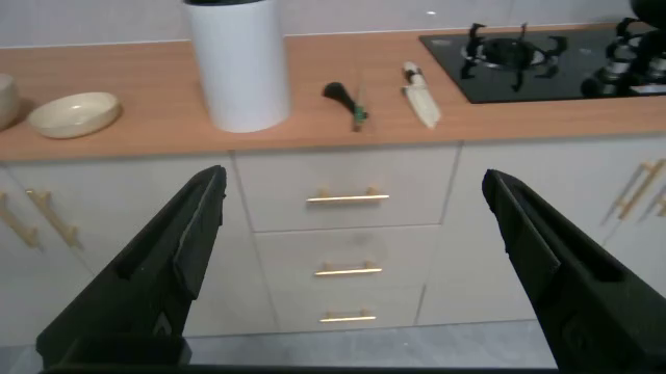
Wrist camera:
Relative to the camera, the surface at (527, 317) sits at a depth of 40 inches.
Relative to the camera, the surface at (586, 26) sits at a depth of 36 inches.
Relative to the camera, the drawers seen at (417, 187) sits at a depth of 25 inches.
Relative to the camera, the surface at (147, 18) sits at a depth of 37 inches.
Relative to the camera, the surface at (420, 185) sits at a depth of 25 inches.
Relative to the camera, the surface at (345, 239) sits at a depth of 28 inches.
